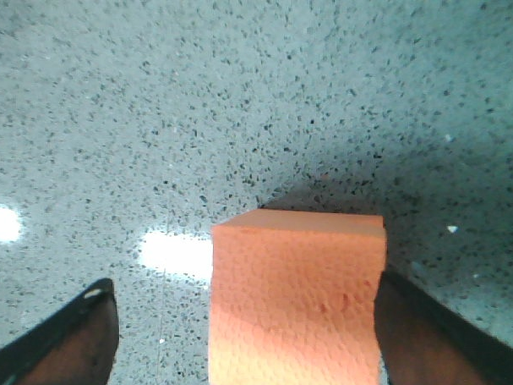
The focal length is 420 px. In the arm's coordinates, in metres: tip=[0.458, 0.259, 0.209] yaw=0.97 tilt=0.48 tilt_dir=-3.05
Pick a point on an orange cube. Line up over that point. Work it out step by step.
Orange cube: pixel (298, 299)
Where the gripper would land: (277, 288)
Gap right in the image ~ 0.007 m
Gap up in the image ~ -0.004 m
Image right, in the arm's axes = (cos(yaw), sin(yaw)) = (cos(0.97), sin(0.97)) = (0.565, 0.825)
Image up, in the arm's axes = (-sin(yaw), cos(yaw)) = (-0.825, 0.565)
Move = gap right * image right + gap up * image up = 0.007 * (0.565, 0.825) + (-0.004) * (-0.825, 0.565) = (0.007, 0.004) m
Goal = tip + move = (0.458, 0.259) + (0.007, 0.004) = (0.465, 0.263) m
Length of the move = sqrt(0.007**2 + 0.004**2) = 0.008 m
Lined up to begin with (within 0.02 m)? 0.008 < 0.02, so yes
